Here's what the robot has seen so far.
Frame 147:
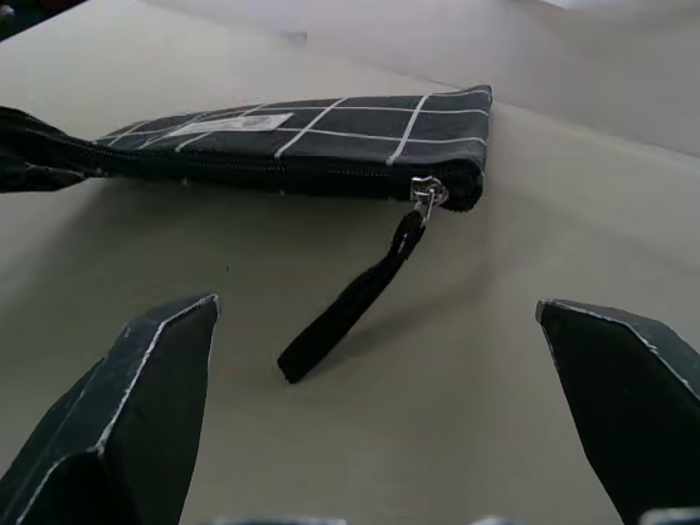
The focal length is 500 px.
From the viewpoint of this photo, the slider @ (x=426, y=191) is 6.0 inches away.
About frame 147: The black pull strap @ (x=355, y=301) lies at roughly 6.7 inches from the camera.
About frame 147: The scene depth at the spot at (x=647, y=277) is 6.2 inches.
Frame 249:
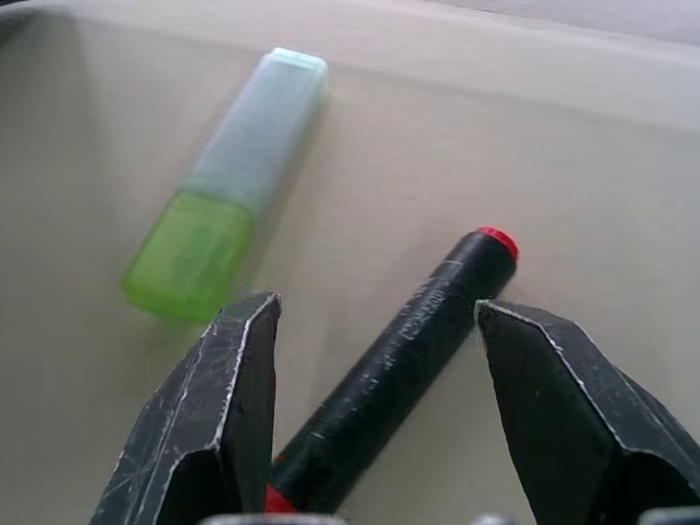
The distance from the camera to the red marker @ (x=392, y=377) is 4.7 inches.
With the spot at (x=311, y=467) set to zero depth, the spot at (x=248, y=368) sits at -1.6 inches.
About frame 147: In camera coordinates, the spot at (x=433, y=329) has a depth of 6.3 inches.
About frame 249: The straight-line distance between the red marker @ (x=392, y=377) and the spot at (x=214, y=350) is 2.4 inches.
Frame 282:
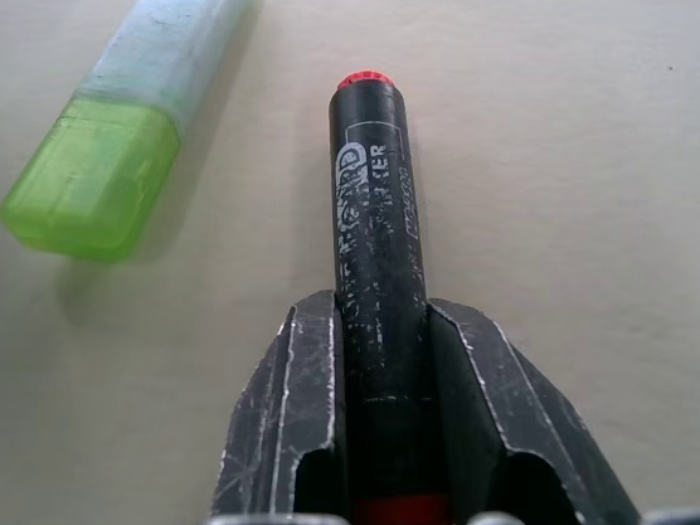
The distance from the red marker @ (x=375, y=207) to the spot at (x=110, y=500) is 2.8 inches.
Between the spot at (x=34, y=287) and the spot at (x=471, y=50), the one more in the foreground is the spot at (x=34, y=287).
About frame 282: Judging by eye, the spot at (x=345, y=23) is 6.2 inches from the camera.
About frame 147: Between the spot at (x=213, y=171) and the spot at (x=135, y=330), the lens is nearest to the spot at (x=135, y=330).
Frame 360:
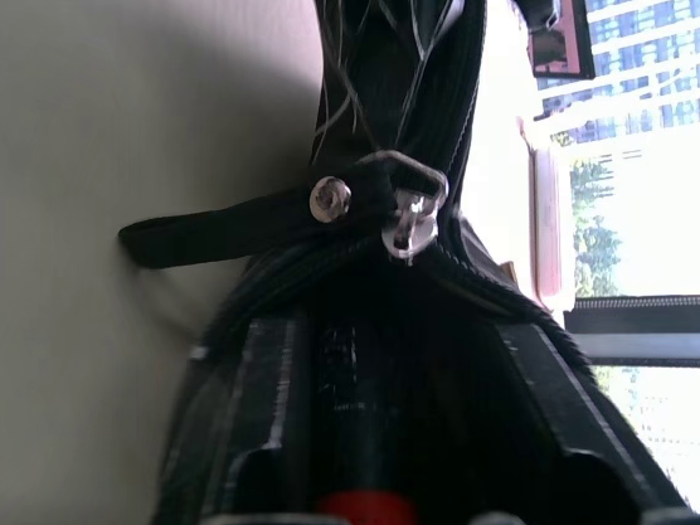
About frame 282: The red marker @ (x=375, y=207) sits 3.9 inches from the camera.
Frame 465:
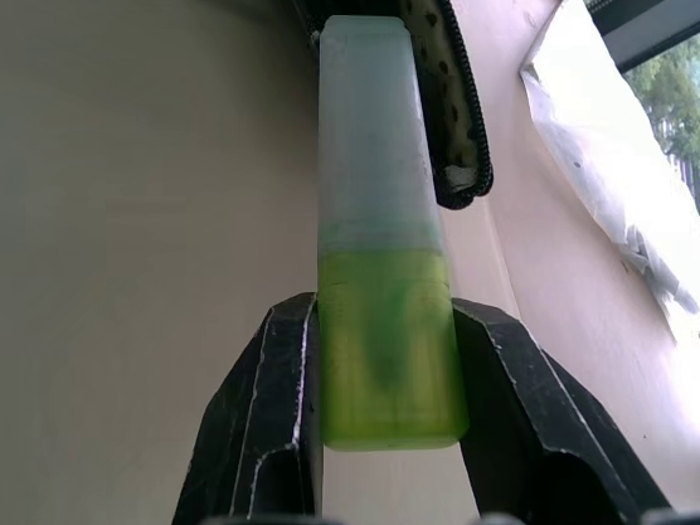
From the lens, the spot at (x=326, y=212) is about 4.0 inches away.
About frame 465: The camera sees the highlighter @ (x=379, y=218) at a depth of 3.8 inches.
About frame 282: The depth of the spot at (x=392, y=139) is 4.3 inches.
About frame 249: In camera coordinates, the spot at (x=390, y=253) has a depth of 5.7 inches.
